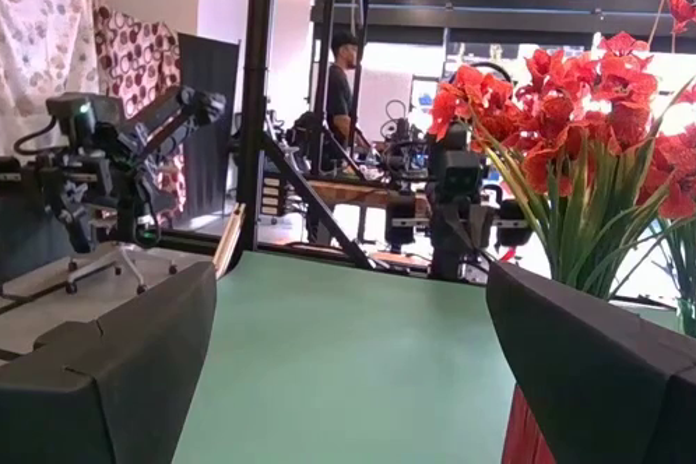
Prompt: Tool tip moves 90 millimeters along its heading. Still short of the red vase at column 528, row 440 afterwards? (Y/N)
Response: Y

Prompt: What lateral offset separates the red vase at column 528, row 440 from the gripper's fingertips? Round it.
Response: 5 inches to the right

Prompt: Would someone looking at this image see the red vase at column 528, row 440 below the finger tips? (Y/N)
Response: Y

